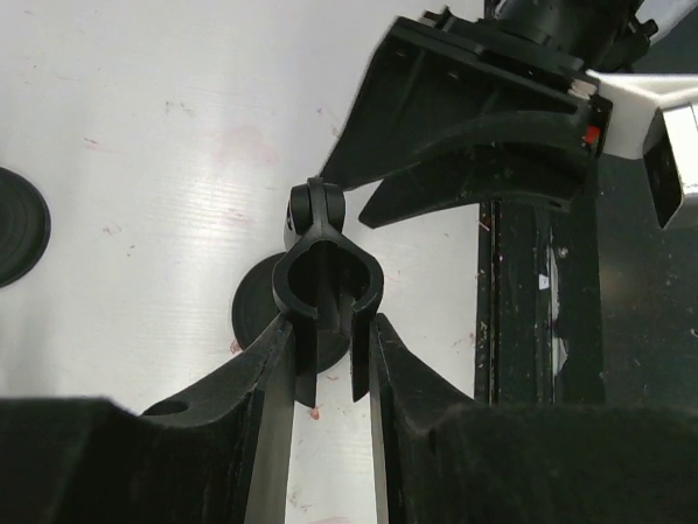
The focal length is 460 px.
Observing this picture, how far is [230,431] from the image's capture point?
65 mm

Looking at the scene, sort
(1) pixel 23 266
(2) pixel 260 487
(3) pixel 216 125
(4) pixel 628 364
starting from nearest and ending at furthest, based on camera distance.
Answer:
(2) pixel 260 487
(1) pixel 23 266
(3) pixel 216 125
(4) pixel 628 364

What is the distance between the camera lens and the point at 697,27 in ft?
1.92

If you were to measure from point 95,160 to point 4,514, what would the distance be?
0.45 m

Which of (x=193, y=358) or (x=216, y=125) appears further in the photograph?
(x=216, y=125)

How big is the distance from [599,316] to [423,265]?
0.21 meters

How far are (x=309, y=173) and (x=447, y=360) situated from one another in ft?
0.76

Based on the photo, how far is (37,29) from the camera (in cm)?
42.6

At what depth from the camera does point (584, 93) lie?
0.605 ft

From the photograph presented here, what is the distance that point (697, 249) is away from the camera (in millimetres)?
545

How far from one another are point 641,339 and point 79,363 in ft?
1.86

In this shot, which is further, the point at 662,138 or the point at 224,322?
the point at 224,322

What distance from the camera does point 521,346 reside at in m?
0.47

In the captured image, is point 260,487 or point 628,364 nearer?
point 260,487

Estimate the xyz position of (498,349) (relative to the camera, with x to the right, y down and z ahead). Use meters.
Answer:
(0.155, 0.090, 0.468)

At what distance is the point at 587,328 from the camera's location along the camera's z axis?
49.0 cm

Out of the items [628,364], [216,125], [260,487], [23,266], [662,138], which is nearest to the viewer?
[260,487]

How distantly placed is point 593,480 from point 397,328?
420 millimetres

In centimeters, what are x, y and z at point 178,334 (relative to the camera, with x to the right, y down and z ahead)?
(-15.1, 6.4, 40.3)

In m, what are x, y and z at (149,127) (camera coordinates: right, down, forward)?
(-0.187, -0.126, 0.431)

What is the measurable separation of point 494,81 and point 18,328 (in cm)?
40.5

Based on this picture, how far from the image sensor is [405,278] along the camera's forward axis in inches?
18.04

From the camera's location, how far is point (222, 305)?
1.363 ft
